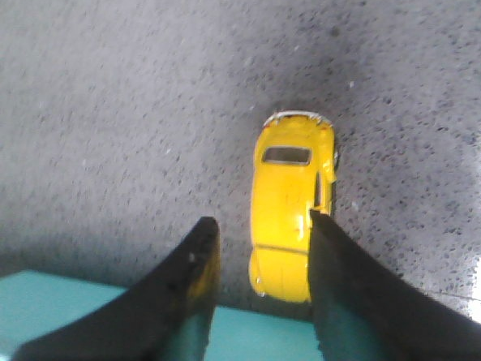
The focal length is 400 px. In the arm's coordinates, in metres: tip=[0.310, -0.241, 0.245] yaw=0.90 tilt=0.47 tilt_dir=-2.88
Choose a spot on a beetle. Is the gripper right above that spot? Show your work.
Beetle: at (288, 207)
Where the gripper would land: (326, 202)
Offset right in the image ≈ -0.017 m
Offset up in the image ≈ -0.003 m
Image right, in the arm's axes = (cos(yaw), sin(yaw)) = (cos(0.90), sin(0.90)) = (0.622, 0.783)
Image up, in the arm's axes = (-sin(yaw), cos(yaw)) = (-0.783, 0.622)
Move = offset right * image right + offset up * image up = -0.017 * (0.622, 0.783) + (-0.003) * (-0.783, 0.622) = (-0.008, -0.015) m
New position = tip + move = (0.310, -0.241) + (-0.008, -0.015) = (0.302, -0.256) m
Length of the move = sqrt((-0.008)^2 + (-0.015)^2) = 0.017 m
Lined up (within 0.02 m)? 0.017 < 0.02, so yes
